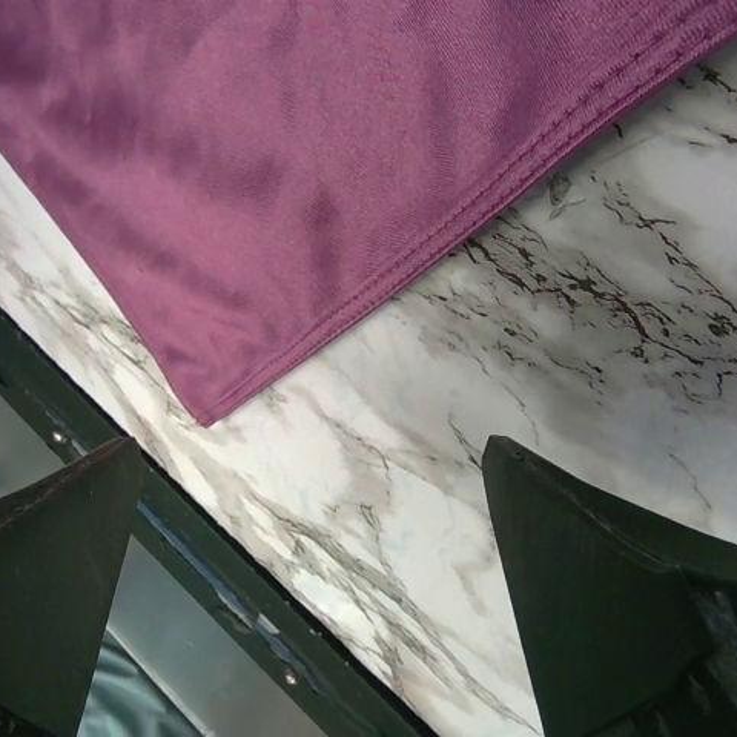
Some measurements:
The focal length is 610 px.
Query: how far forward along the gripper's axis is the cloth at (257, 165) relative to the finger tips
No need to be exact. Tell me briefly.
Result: Around 75 millimeters to go.
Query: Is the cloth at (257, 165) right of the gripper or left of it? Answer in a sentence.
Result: I'm going with left.
